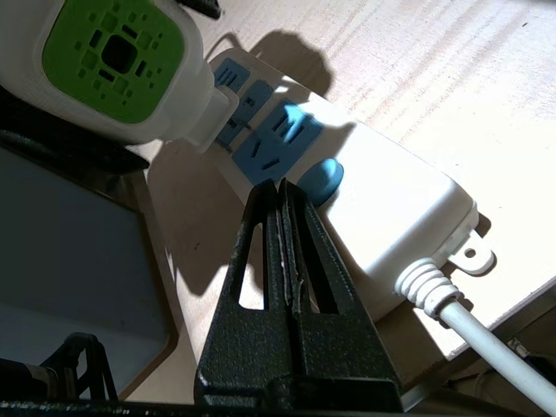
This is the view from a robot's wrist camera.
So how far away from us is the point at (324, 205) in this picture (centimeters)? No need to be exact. About 13 centimeters.
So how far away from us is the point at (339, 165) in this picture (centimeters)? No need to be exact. About 13 centimeters.
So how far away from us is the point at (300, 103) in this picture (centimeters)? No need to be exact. About 16 centimeters.
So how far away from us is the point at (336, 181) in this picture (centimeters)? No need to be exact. About 13 centimeters.
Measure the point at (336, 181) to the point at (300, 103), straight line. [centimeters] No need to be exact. Around 5 centimeters.
